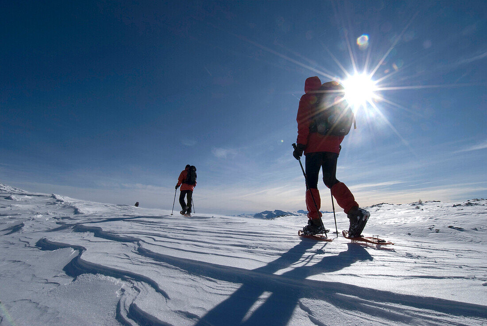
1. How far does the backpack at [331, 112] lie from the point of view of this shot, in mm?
The backpack at [331, 112] sits about 2670 millimetres away.
